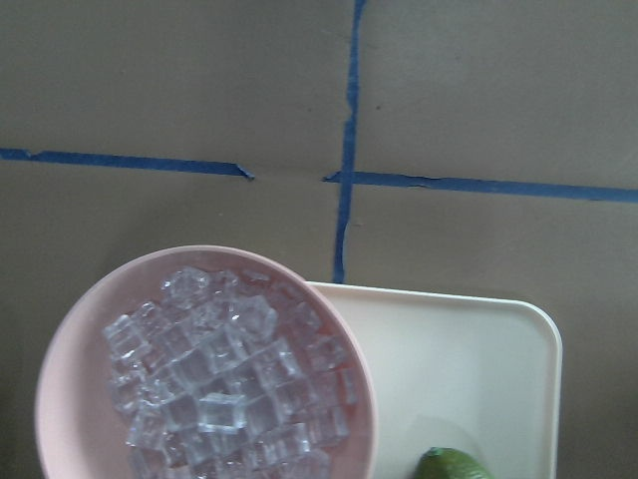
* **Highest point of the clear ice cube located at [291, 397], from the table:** 5.7 cm
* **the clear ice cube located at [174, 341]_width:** 2.2 cm
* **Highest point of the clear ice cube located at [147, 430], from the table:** 5.5 cm
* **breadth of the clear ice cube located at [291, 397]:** 2.7 cm
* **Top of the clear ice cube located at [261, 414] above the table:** 5.7 cm
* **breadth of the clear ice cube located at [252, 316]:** 3.2 cm
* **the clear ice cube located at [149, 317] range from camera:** 31.7 cm
